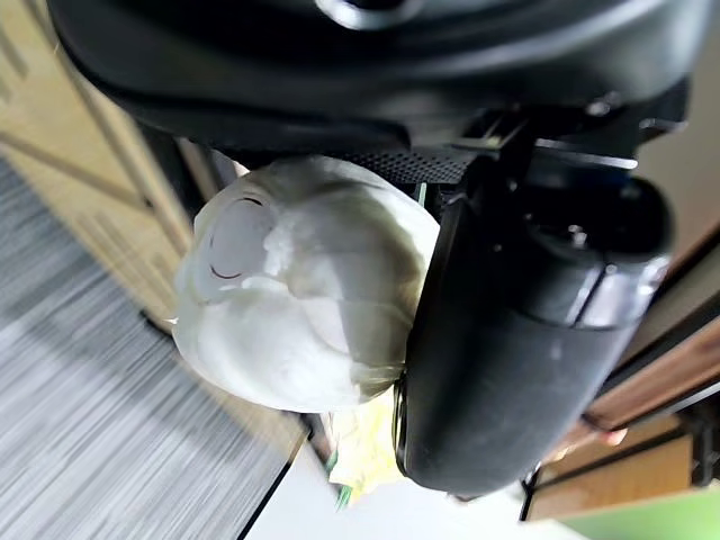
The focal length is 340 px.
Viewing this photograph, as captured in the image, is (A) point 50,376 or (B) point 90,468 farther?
(B) point 90,468

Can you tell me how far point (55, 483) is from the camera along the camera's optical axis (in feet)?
3.031

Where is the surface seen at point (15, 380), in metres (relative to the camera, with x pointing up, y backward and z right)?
(-0.218, -0.779, -0.842)

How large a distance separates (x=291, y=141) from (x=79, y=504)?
4.821ft

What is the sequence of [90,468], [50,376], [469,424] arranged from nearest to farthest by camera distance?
1. [469,424]
2. [50,376]
3. [90,468]

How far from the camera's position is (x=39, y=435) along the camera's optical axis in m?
0.851

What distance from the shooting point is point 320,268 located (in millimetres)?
71

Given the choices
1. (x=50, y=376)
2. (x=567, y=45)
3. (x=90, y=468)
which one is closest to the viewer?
(x=567, y=45)

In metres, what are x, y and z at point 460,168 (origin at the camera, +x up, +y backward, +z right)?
(0.025, -0.073, 0.018)

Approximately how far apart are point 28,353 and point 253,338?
1074 mm

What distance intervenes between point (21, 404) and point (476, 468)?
1.162m

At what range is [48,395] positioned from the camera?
0.844 m

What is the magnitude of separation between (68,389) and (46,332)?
0.571ft

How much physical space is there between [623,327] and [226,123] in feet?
0.231

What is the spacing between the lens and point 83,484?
3.297 feet

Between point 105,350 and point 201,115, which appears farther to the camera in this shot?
point 105,350

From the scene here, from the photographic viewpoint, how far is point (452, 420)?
0.210 feet

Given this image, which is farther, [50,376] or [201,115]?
[50,376]

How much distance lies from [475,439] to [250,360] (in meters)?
0.050

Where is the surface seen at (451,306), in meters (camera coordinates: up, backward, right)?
(-0.003, -0.057, 0.012)

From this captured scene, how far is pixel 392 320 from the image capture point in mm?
71

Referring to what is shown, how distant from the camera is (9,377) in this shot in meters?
0.768

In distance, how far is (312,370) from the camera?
7.2cm
